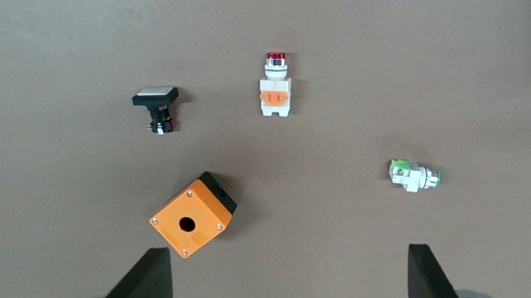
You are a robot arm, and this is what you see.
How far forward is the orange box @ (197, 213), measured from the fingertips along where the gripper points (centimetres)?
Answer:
Roughly 34.5 cm.
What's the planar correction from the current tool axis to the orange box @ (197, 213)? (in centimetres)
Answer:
Left by 14.5 cm, down by 11.1 cm.
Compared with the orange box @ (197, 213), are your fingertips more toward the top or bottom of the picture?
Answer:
Bottom.
